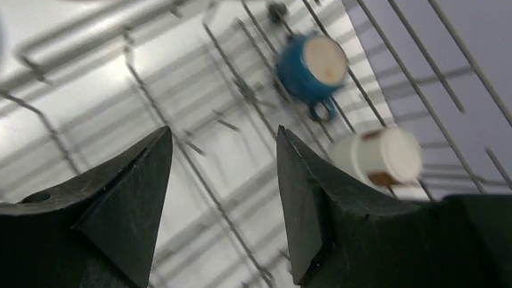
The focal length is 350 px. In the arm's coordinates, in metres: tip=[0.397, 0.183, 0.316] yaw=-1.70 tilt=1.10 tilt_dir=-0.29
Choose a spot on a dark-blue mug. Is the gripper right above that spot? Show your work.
Dark-blue mug: at (312, 66)
Spot straight below the gripper: (160, 155)
Error right in the image: about 0.153 m
Error up in the image: about 0.096 m
Image right, in the arm's axes = (cos(yaw), sin(yaw)) = (cos(-1.70), sin(-1.70)) = (-0.129, -0.992)
Image up, in the arm's axes = (-sin(yaw), cos(yaw)) = (0.992, -0.129)
Move = error right * image right + error up * image up = 0.153 * (-0.129, -0.992) + 0.096 * (0.992, -0.129) = (0.075, -0.164) m
Target = tip + move = (0.397, 0.183) + (0.075, -0.164) = (0.472, 0.019) m
Length of the move = sqrt(0.075^2 + (-0.164)^2) = 0.180 m
Lined up (within 0.02 m)? 0.180 >= 0.02, so no
